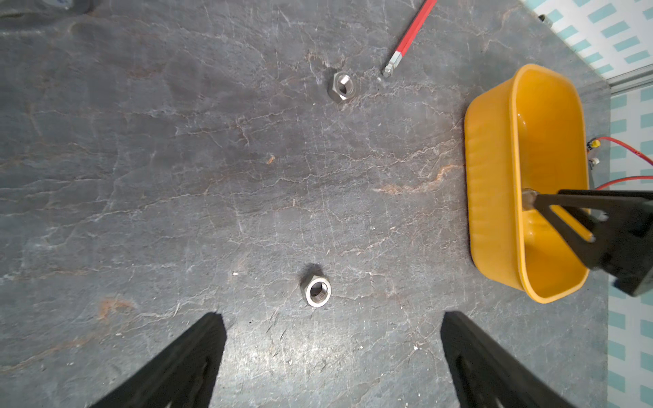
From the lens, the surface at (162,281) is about 0.159 m away.
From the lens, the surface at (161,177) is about 0.162 m away.
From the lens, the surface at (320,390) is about 0.204 m away.
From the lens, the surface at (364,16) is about 0.239 m away.
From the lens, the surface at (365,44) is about 0.239 m away.
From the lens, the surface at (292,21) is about 0.206 m away.
